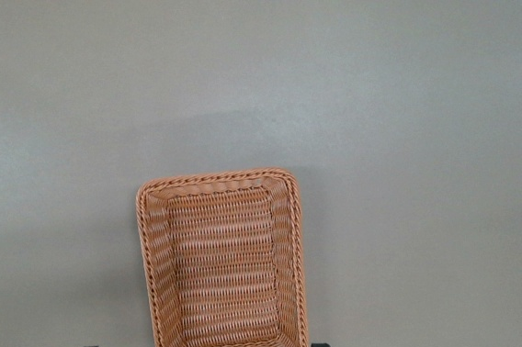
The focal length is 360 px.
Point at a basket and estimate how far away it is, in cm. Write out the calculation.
Location: (221, 234)
Opposite edges: (147, 284), (302, 269)
Span in pixels = √((302 - 147)² + (284 - 269)²) = 156 px
Real span ≈ 24.0 cm
Depth = focal length × real span / span in pixels = 360 × 24.0 / 156 = 55.4 cm
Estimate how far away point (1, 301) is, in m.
0.617
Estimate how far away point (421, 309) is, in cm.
62.2
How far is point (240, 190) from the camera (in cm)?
58.3
